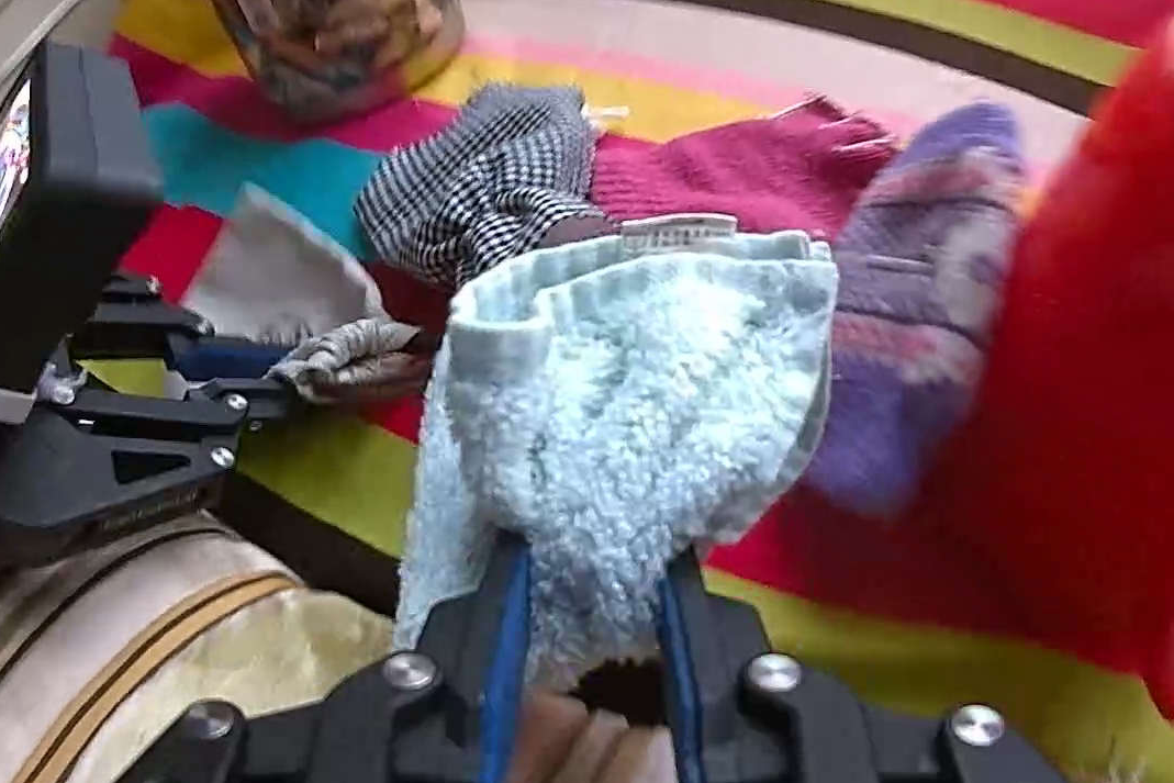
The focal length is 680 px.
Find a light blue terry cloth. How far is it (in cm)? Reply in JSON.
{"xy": [625, 399], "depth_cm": 11.4}
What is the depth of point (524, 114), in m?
0.27
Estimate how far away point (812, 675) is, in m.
0.08
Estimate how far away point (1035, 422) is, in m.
0.15
